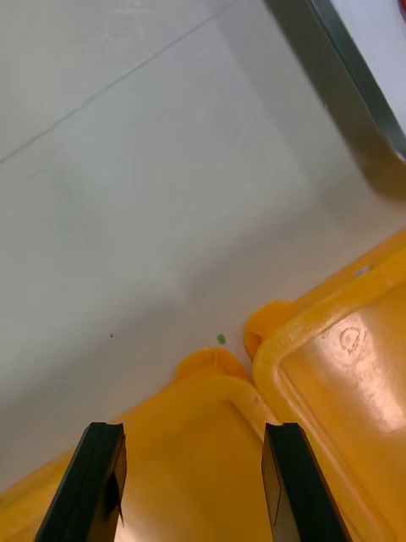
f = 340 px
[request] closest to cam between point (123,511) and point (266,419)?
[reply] point (266,419)
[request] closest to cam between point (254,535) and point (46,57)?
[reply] point (46,57)
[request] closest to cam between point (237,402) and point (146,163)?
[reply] point (237,402)
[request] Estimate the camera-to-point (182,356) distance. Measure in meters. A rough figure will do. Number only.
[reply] 0.25
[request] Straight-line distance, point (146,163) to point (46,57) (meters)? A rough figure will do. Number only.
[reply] 0.09
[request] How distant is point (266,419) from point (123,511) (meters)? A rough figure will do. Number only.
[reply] 0.16
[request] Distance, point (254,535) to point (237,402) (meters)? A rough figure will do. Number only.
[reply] 0.17
